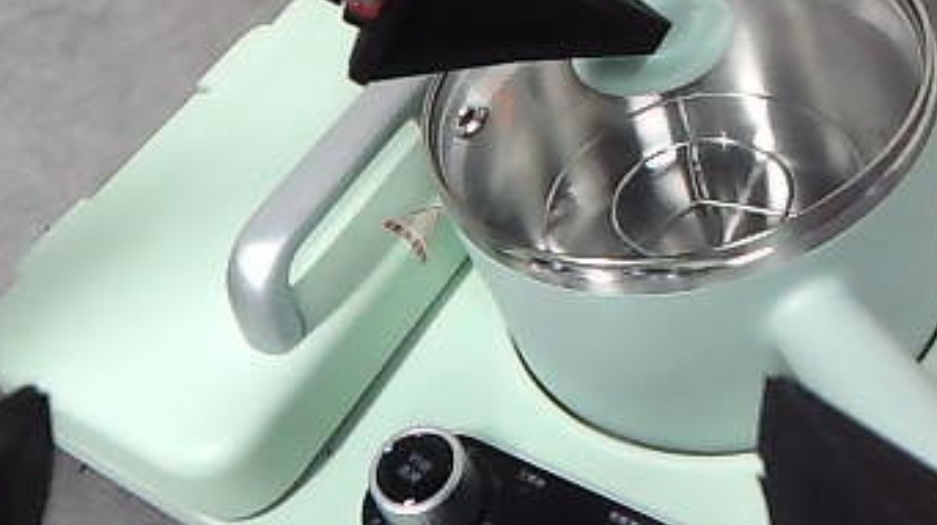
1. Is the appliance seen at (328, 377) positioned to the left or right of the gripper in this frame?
left
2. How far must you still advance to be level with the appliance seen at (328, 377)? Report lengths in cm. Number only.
26.8
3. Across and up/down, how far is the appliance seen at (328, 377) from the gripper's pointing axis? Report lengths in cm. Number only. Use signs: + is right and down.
(-2.7, 16.8)
